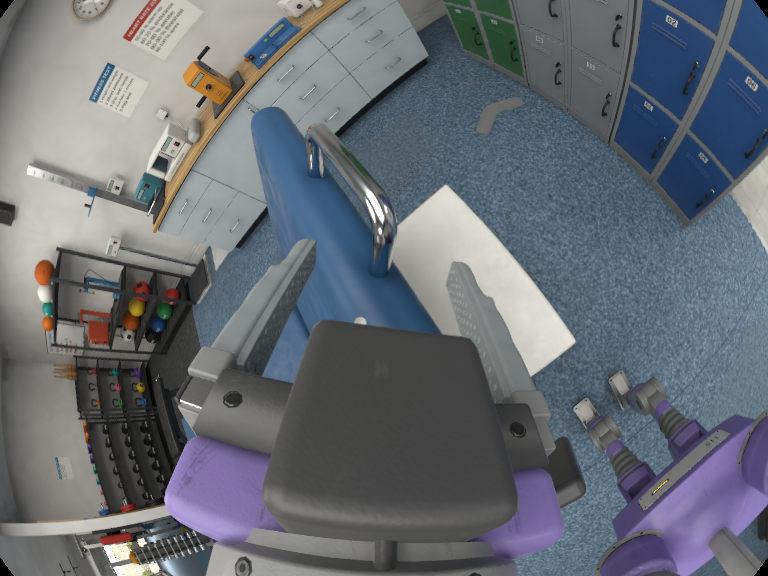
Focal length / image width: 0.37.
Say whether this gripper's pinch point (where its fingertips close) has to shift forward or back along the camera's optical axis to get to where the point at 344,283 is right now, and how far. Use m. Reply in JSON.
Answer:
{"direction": "forward", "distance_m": 0.056}

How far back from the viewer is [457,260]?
725 mm

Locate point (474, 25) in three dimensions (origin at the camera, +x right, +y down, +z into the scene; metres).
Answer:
(0.540, -1.568, 1.107)

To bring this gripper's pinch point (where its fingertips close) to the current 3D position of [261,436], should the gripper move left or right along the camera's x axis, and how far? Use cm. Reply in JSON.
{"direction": "left", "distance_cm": 2.4}

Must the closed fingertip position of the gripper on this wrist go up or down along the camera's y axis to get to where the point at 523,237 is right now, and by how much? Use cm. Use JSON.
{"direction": "up", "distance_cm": 22.6}

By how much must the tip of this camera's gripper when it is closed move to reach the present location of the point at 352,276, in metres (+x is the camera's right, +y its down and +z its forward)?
(-0.025, 0.006, 0.056)

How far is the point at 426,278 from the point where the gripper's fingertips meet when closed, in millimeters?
602

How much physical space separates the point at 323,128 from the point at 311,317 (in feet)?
1.190

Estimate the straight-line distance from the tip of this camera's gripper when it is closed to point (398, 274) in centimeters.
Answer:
7.0

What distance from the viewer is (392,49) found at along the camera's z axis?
1383 mm

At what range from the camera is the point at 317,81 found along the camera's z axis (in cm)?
137.6

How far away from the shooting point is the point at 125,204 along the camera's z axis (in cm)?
160.0

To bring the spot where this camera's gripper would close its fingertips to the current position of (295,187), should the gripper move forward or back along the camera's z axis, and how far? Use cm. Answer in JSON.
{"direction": "forward", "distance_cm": 10.6}

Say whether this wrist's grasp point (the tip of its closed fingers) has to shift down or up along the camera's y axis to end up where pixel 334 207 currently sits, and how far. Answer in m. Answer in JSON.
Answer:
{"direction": "up", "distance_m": 0.061}

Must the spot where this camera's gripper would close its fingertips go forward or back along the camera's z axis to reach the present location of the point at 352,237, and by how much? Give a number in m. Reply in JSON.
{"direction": "forward", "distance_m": 0.073}

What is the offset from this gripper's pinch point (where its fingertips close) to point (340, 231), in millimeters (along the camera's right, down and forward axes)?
(-38, -34, 75)

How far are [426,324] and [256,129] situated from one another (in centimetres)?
37.7

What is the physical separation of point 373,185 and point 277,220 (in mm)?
307

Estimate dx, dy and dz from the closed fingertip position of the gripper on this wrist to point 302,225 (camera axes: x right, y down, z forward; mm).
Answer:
(-78, -45, 91)

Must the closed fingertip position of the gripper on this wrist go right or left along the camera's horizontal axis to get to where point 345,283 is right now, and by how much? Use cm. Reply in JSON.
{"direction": "left", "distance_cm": 3.0}
